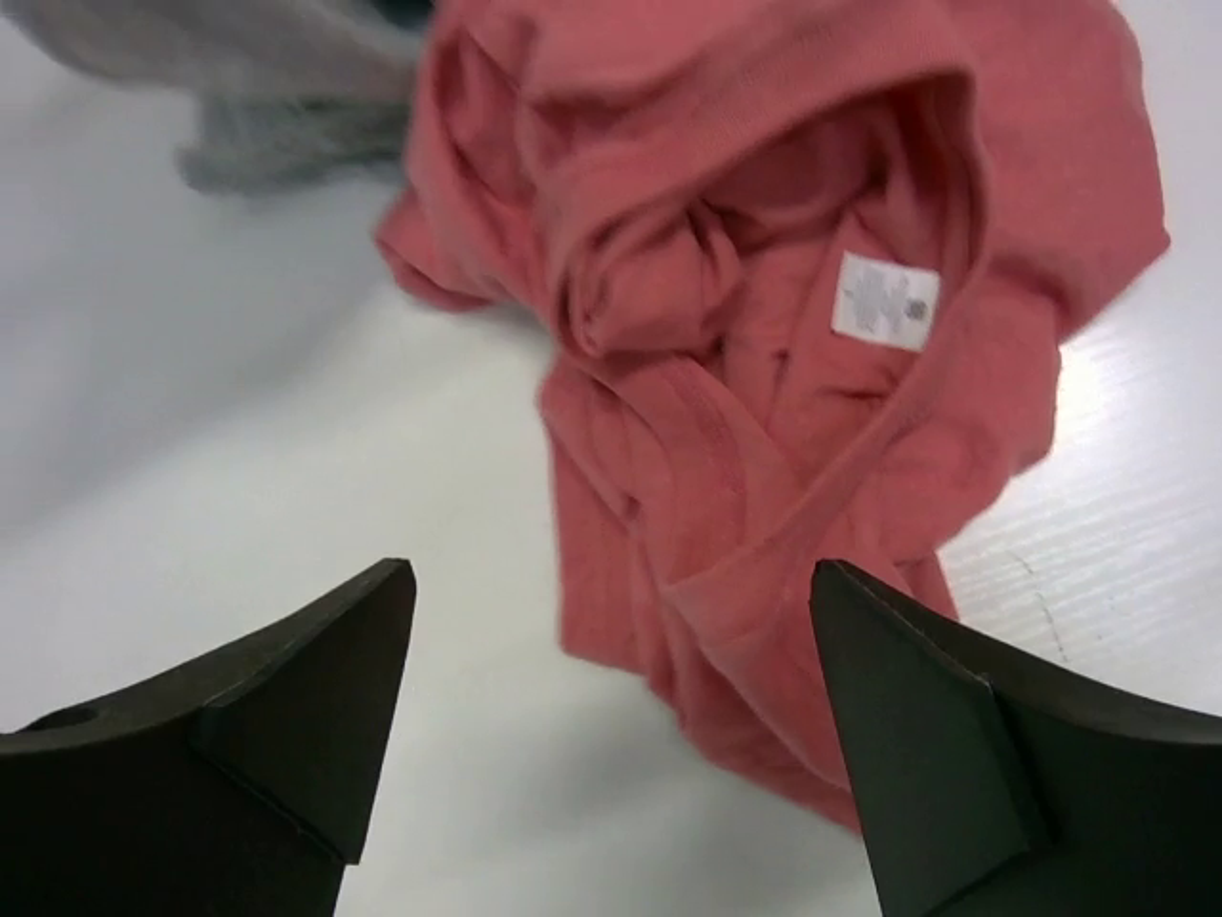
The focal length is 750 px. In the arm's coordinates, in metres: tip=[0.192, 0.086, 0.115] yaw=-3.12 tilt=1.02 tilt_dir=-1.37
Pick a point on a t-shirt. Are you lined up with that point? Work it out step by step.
T-shirt: pixel (764, 383)
Spot straight below the gripper: (681, 576)
Error right in the image: about 0.023 m
Error up in the image: about 0.061 m
Image right, in the arm's axes = (cos(yaw), sin(yaw)) = (cos(-3.12), sin(-3.12)) = (-1.000, -0.022)
Image up, in the arm's axes = (-sin(yaw), cos(yaw)) = (0.022, -1.000)
Move = error right * image right + error up * image up = 0.023 * (-1.000, -0.022) + 0.061 * (0.022, -1.000) = (-0.022, -0.062) m
Goal = tip + move = (0.192, 0.086) + (-0.022, -0.062) = (0.170, 0.024) m
Distance to move = sqrt((-0.022)^2 + (-0.062)^2) = 0.066 m
Lined up (within 0.02 m)? 0.066 >= 0.02, so no
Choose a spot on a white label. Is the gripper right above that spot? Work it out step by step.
White label: pixel (884, 300)
Spot straight below the gripper: (681, 576)
Error right in the image: about 0.062 m
Error up in the image: about 0.085 m
Image right, in the arm's axes = (cos(yaw), sin(yaw)) = (cos(-3.12), sin(-3.12)) = (-1.000, -0.022)
Image up, in the arm's axes = (-sin(yaw), cos(yaw)) = (0.022, -1.000)
Move = error right * image right + error up * image up = 0.062 * (-1.000, -0.022) + 0.085 * (0.022, -1.000) = (-0.060, -0.086) m
Goal = tip + move = (0.192, 0.086) + (-0.060, -0.086) = (0.132, 0.000) m
Distance to move = sqrt((-0.060)^2 + (-0.086)^2) = 0.105 m
Lined up (within 0.02 m)? 0.105 >= 0.02, so no
